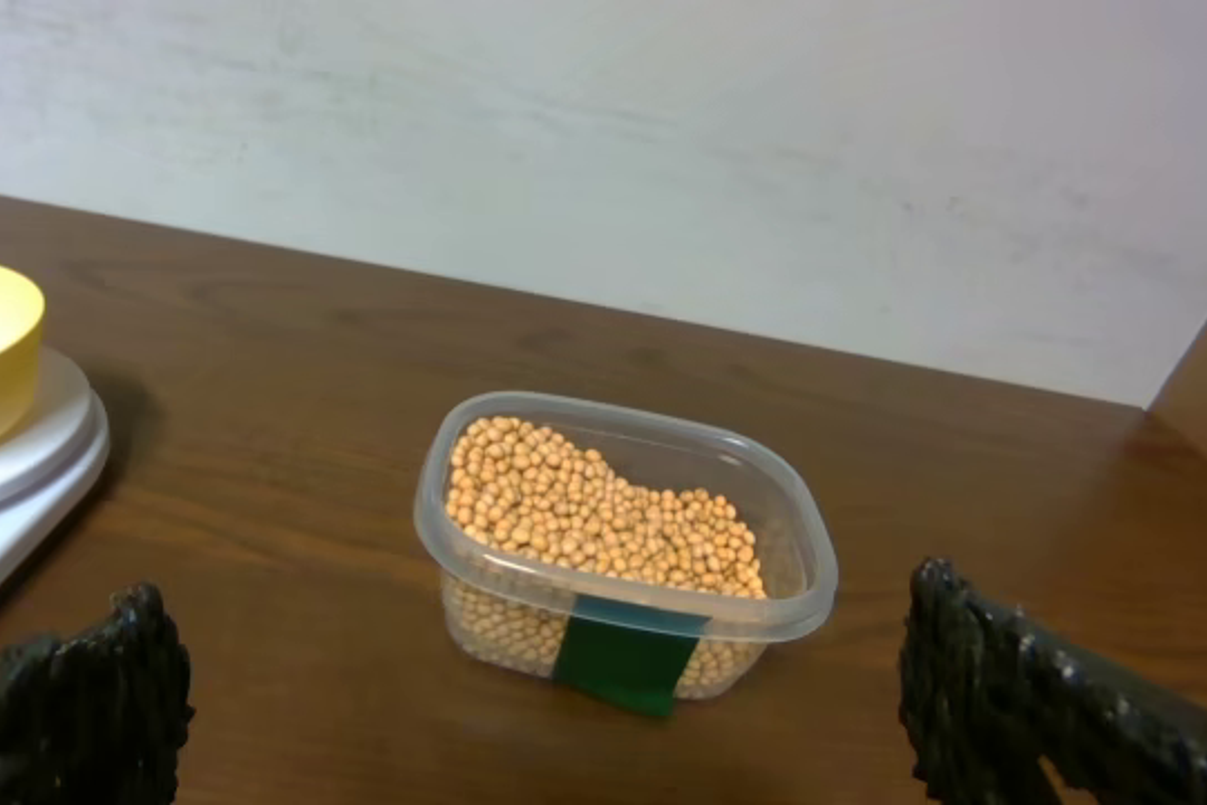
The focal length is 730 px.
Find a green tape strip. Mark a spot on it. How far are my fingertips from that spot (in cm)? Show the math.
Where the fingertips would meet: pixel (525, 665), depth ≈ 9.5 cm
Green tape strip: pixel (620, 660), depth ≈ 26.5 cm
Ahead = object depth − fingertip depth = 26.5 − 9.5 = 17.0 cm
Right of the fingertips ≈ 3.4 cm
Down from the fingertips ≈ 6.1 cm
Distance = √(ahead² + right² + down²) = √(17.0² + 3.4² + 6.1²) = 18.4 cm
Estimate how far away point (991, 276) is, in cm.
59.8
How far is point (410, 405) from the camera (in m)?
0.440
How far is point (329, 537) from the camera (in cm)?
33.6
